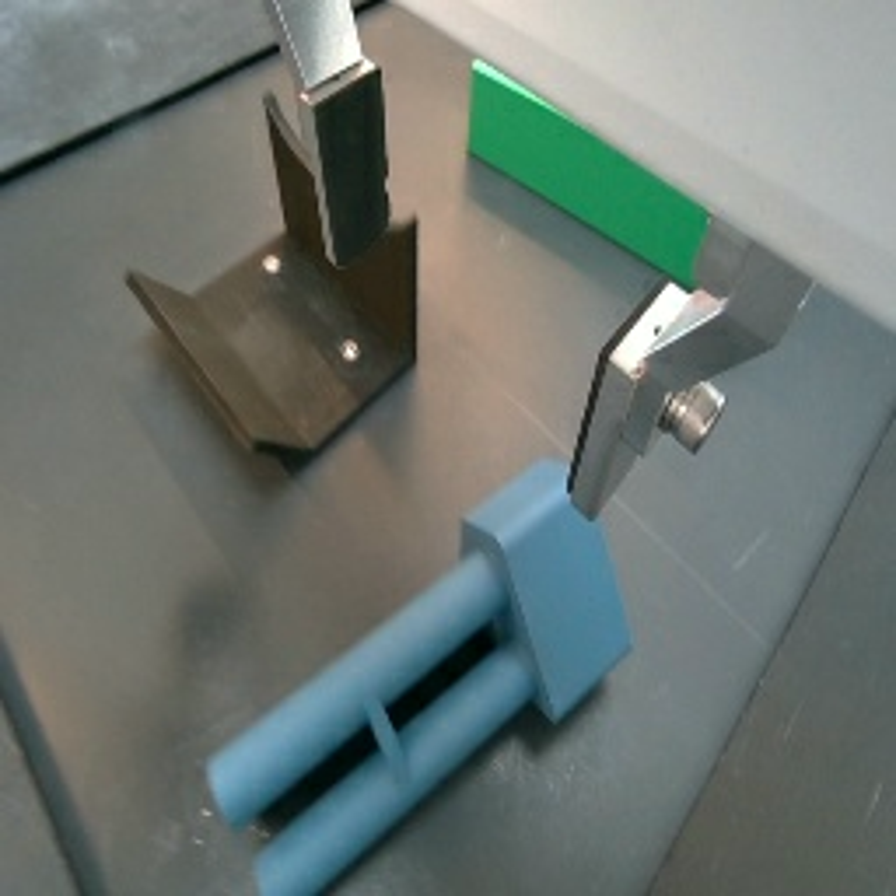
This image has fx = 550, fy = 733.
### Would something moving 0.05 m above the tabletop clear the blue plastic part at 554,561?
no

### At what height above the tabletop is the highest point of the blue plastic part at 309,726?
Its top is 0.053 m up.

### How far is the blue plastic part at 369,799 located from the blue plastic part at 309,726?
Roughly 0.031 m.

